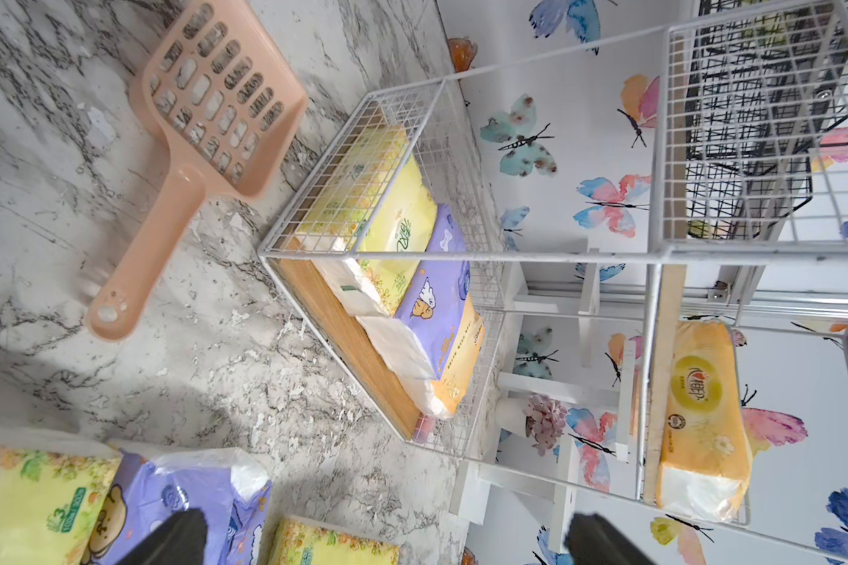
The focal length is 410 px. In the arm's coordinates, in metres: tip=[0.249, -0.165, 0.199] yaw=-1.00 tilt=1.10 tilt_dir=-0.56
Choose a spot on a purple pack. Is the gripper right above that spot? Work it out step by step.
Purple pack: pixel (163, 482)
Going straight down, the gripper lands at: (29, 403)
Gap right in the picture ≈ 0.033 m
Gap up in the picture ≈ -0.039 m
Picture right, in the arm's axes = (cos(yaw), sin(yaw)) = (cos(-1.00), sin(-1.00)) = (0.540, -0.841)
Picture up, in the arm's axes = (-sin(yaw), cos(yaw)) = (0.841, 0.540)
Move = gap right · picture right + gap up · picture up = 0.033 · (0.540, -0.841) + (-0.039) · (0.841, 0.540) = (-0.015, -0.049) m
Goal = tip + move = (0.249, -0.165) + (-0.015, -0.049) = (0.234, -0.214) m
Length of the move = √((-0.015)² + (-0.049)²) = 0.051 m
Lined up (within 0.02 m)? 0.051 ≥ 0.02, so no
